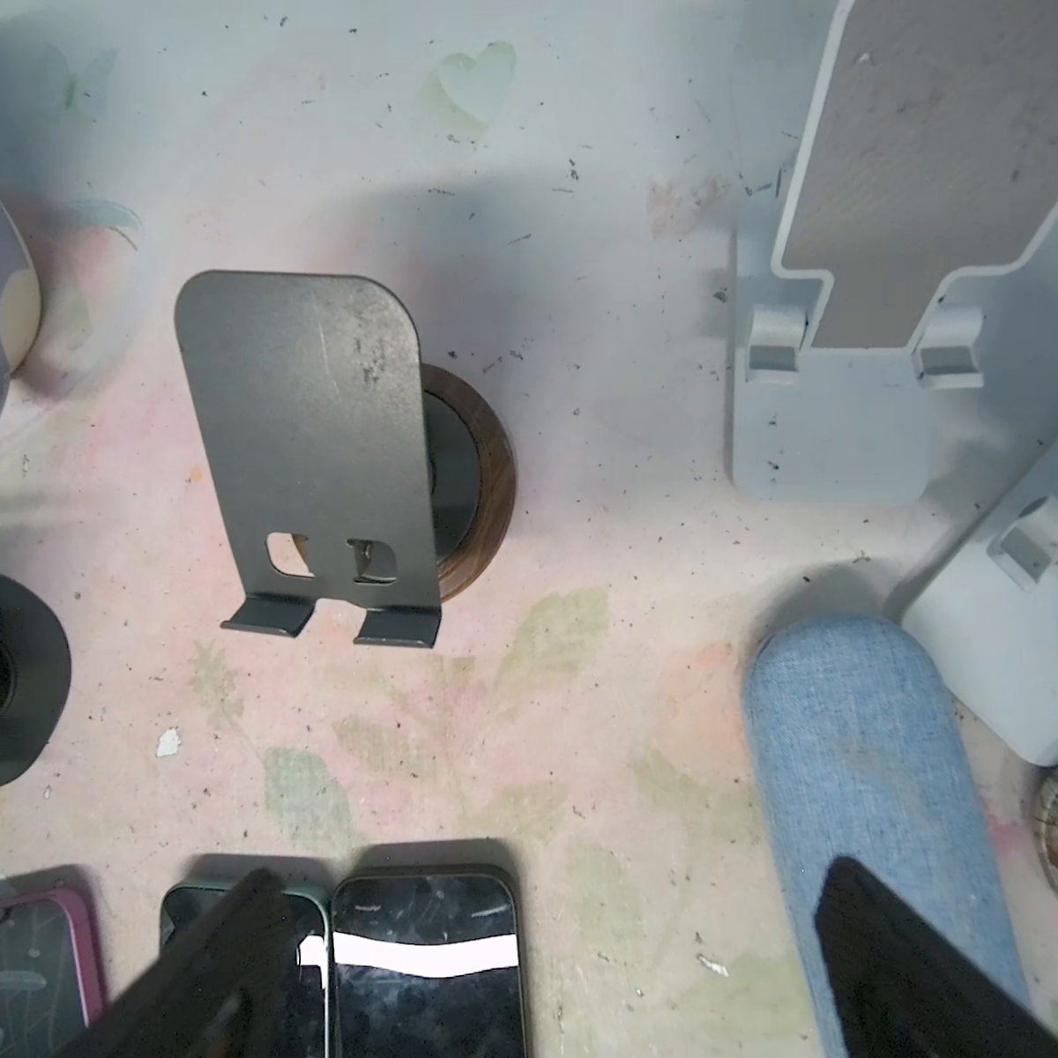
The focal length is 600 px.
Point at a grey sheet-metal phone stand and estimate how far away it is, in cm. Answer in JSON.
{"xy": [296, 346], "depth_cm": 15.3}
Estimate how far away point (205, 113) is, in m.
0.267
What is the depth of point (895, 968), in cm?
7.1
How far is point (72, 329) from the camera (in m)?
0.269
